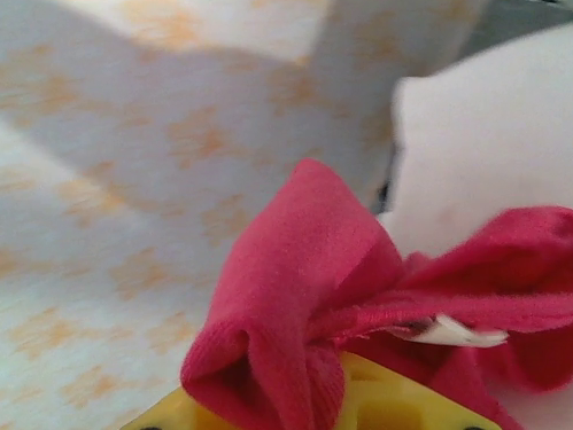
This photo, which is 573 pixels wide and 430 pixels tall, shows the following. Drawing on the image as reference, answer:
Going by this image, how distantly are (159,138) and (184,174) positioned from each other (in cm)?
4.2

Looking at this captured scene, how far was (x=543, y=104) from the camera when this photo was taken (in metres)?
0.233

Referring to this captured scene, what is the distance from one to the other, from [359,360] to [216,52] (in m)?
0.309

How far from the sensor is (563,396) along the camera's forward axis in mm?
191

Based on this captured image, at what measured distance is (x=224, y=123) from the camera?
383 millimetres

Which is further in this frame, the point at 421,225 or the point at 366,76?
the point at 366,76

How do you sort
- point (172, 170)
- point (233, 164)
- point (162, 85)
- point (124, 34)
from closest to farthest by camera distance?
point (124, 34) → point (162, 85) → point (172, 170) → point (233, 164)

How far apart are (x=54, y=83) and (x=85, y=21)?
4.6cm

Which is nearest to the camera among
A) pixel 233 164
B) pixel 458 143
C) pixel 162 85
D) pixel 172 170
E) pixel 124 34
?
pixel 458 143

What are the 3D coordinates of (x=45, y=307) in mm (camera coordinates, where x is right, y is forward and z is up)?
(-205, 393, -79)

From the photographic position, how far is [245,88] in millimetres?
375

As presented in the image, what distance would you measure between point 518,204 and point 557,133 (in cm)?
4.2

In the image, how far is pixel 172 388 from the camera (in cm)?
53.2

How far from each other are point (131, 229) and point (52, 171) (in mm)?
83

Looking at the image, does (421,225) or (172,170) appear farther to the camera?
(172,170)

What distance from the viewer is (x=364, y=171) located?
1.628ft

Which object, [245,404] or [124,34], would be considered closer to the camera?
[245,404]

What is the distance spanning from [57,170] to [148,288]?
0.148m

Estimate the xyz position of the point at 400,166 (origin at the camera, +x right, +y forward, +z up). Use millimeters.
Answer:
(77, 298, 32)

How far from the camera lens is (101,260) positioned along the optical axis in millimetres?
396

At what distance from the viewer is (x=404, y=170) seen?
0.295 metres

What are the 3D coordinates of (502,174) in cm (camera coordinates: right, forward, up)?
(12.1, 24.5, 2.3)

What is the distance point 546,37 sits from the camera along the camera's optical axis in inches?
9.36
